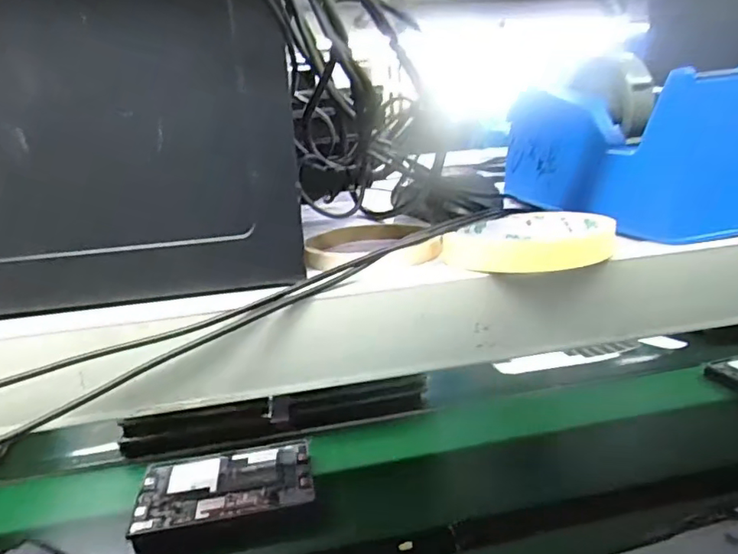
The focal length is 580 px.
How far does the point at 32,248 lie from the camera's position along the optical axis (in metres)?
0.266

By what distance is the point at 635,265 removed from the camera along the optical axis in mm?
308

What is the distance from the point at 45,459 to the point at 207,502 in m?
0.411

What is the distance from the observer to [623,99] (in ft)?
1.224

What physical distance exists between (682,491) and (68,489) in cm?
95.0

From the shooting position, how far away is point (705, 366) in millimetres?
1139

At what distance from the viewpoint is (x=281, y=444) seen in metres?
0.939

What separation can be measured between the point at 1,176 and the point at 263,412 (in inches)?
32.76

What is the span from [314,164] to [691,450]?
111.0cm

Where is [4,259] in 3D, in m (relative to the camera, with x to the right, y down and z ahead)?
(-0.167, -0.008, 0.264)

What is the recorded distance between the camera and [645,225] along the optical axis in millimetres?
341

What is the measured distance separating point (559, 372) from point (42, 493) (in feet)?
3.345

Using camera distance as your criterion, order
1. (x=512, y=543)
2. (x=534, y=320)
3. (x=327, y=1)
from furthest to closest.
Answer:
(x=512, y=543), (x=327, y=1), (x=534, y=320)

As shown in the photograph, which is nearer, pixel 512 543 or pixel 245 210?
pixel 245 210

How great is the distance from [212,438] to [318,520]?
279 millimetres

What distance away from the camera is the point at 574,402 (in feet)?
4.055

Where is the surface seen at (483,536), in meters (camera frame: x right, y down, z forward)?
(0.145, 0.328, 0.727)

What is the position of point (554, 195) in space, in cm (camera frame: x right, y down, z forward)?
(13.3, -5.9, 41.5)

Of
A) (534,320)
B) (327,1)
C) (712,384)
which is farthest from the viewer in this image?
(712,384)

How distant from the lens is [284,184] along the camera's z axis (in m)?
0.277

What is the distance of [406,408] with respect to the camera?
3.498 ft

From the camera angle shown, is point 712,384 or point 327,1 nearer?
point 327,1

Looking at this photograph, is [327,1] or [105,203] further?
[327,1]
